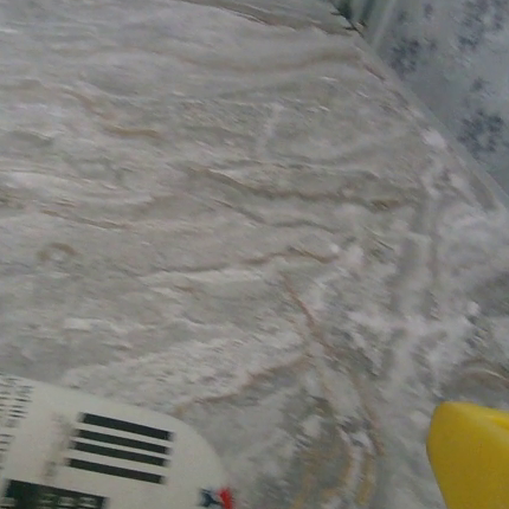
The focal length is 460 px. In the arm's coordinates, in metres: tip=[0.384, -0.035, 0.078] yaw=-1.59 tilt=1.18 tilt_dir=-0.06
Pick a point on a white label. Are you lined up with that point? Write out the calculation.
White label: at (70, 461)
Spot straight below the gripper: (191, 466)
Gap right in the picture ~ -0.029 m
Gap up in the picture ~ -0.001 m
Picture right, in the arm's axes = (cos(yaw), sin(yaw)) = (cos(-1.59), sin(-1.59)) = (-0.019, -1.000)
Picture up, in the arm's axes = (-sin(yaw), cos(yaw)) = (1.000, -0.019)
Move = gap right * picture right + gap up * picture up = -0.029 * (-0.019, -1.000) + (-0.001) * (1.000, -0.019) = (0.000, 0.029) m
Goal = tip + move = (0.384, -0.035) + (0.000, 0.029) = (0.384, -0.006) m
Length of the move = sqrt(0.000**2 + 0.029**2) = 0.029 m
Lined up (within 0.02 m)? 0.029 >= 0.02, so no
